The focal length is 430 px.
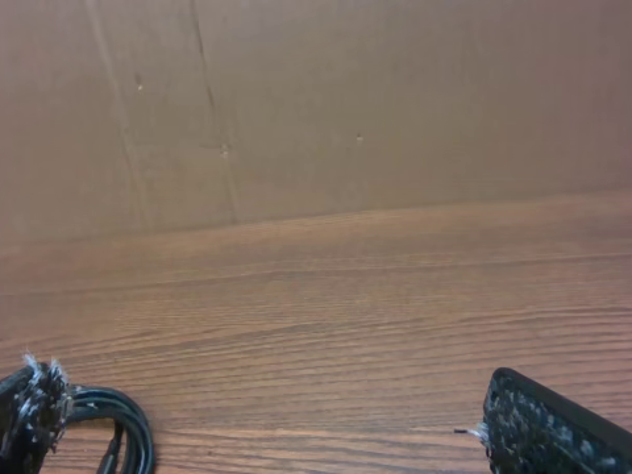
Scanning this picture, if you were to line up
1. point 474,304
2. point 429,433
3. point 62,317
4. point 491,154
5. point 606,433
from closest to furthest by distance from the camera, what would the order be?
1. point 606,433
2. point 429,433
3. point 474,304
4. point 62,317
5. point 491,154

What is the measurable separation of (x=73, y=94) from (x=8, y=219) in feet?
0.853

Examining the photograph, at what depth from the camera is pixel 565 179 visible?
0.606 meters

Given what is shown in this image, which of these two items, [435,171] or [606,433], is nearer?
[606,433]

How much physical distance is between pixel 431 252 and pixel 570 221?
0.174 meters

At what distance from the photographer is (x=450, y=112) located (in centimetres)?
57.3

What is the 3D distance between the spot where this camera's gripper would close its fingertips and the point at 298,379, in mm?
268

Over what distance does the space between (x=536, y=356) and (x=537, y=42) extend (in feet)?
1.277

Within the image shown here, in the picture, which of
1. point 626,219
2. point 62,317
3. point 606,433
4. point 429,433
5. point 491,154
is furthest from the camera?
point 491,154

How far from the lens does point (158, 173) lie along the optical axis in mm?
626

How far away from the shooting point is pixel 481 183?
613mm

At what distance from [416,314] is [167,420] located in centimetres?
23.6

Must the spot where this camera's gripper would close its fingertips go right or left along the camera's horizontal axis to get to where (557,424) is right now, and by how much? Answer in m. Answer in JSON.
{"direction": "right", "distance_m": 0.050}

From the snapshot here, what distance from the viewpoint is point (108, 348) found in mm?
411

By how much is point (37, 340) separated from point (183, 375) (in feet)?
0.650

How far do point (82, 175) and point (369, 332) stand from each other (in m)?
0.509

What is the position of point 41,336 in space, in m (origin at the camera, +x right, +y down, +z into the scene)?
(-0.301, 0.109, 0.443)

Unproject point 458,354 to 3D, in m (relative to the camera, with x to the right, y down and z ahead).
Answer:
(0.115, 0.095, 0.356)

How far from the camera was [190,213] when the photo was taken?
0.653m

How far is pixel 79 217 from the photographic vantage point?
2.178 feet

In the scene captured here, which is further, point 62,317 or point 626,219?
point 626,219

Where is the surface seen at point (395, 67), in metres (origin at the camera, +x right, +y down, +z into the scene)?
(0.100, -0.216, 0.552)

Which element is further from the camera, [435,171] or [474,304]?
[435,171]

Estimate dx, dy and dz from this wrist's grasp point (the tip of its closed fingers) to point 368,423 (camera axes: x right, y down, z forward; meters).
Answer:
(0.045, 0.097, 0.211)

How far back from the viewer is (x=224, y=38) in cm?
54.3

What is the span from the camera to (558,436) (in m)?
0.077

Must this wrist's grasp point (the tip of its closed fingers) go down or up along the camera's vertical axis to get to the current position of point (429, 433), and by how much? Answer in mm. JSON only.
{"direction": "down", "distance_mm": 98}
